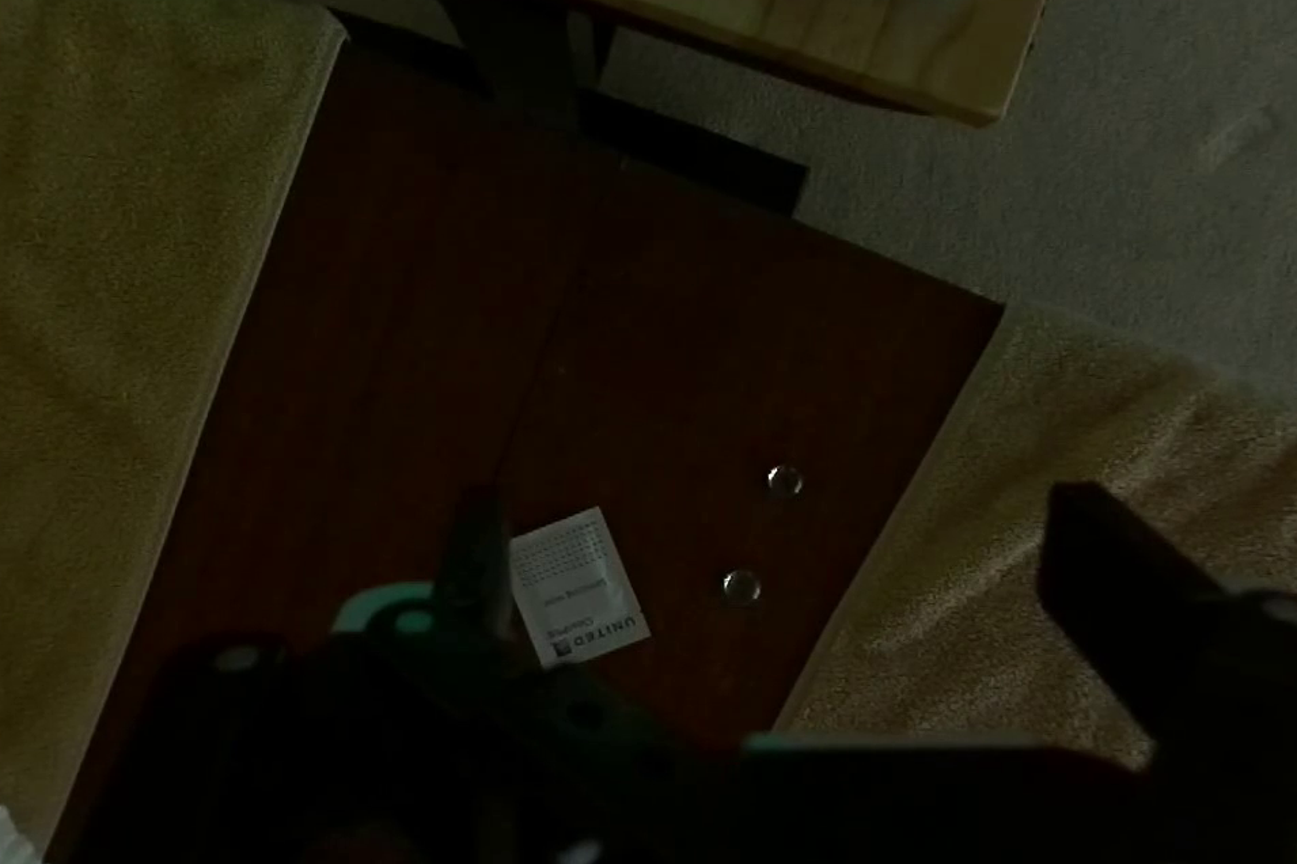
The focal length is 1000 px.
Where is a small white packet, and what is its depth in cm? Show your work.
Pixel: (579, 607)
Endpoints: (546, 526), (597, 655)
Apparent size = sqrt((597 - 546)^2 + (655 - 526)^2) = 139 px
Real size ≈ 7.9 cm
Distance = focal length * real size / apparent size = 1000 * 7.9 / 139 = 56.8 cm
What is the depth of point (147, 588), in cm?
56.8
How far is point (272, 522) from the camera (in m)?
0.563
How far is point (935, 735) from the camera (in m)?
0.559
